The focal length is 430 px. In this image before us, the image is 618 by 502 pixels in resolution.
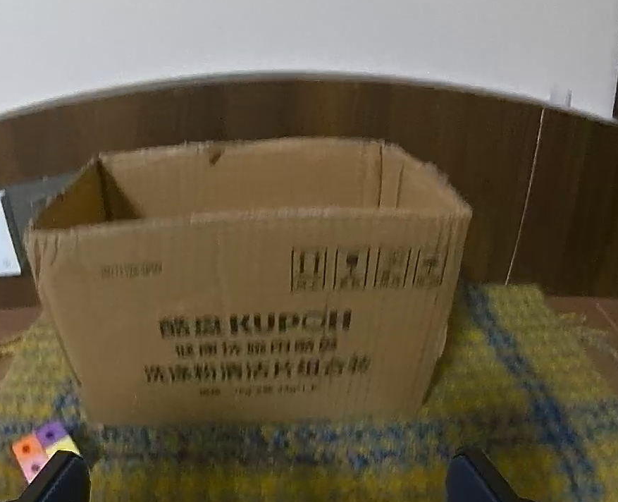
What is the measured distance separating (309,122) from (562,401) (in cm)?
30.5

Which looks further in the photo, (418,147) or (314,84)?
(418,147)

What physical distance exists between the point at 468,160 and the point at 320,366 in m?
0.242

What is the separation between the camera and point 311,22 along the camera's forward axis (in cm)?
35.2

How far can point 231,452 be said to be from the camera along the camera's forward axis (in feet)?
0.819

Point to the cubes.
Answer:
(44,450)

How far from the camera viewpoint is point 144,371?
0.776 feet

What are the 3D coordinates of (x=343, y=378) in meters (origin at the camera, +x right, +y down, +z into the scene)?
(0.022, 0.077, 0.257)

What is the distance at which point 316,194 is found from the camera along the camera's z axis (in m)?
0.354

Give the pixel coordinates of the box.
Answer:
[254, 311]

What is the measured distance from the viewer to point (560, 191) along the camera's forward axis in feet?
1.288

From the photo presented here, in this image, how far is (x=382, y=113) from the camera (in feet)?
1.153

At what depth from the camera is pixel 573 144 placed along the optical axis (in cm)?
37.0

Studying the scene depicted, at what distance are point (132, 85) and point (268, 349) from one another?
26.6 cm

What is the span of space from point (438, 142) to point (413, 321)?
0.193m

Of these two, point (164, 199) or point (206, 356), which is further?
point (164, 199)

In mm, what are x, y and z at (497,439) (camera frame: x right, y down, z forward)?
(134, 124, 261)

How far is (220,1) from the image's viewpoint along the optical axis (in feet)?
1.097

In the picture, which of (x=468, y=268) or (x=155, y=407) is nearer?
(x=155, y=407)
